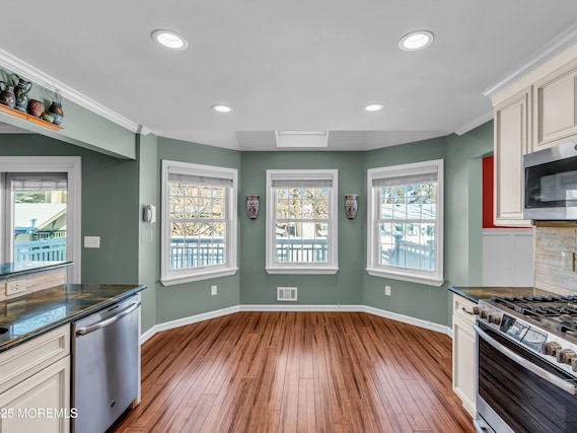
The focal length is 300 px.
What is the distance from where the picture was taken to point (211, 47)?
68.1 inches

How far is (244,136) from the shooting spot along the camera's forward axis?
4.23 metres

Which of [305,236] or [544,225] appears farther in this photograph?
[305,236]

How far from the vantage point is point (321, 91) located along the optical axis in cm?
230

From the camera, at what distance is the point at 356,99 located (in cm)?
244

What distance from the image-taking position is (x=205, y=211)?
14.1ft

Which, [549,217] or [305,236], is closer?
[549,217]

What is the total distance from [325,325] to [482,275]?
2.01 m

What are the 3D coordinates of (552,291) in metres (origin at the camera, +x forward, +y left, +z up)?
(2.02, -1.85, -0.53)

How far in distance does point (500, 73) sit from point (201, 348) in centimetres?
365

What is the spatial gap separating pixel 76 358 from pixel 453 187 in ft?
12.5

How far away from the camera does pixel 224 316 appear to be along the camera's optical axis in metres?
4.35

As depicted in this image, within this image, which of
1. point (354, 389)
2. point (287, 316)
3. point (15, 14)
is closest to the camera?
point (15, 14)

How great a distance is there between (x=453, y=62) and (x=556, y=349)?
5.41 feet

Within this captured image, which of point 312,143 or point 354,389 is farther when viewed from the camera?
point 312,143

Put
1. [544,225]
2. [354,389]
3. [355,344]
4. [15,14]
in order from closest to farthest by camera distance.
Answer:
[15,14]
[544,225]
[354,389]
[355,344]

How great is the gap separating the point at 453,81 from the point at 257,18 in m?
1.47

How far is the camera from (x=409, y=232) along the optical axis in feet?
13.3

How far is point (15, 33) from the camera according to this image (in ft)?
5.49

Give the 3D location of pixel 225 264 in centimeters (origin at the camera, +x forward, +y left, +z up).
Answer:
(445, 92, -70)

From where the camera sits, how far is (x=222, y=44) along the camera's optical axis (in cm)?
170

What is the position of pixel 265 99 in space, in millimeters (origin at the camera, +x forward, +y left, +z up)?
(2487, 189, 965)

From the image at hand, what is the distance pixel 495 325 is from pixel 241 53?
2.14 meters
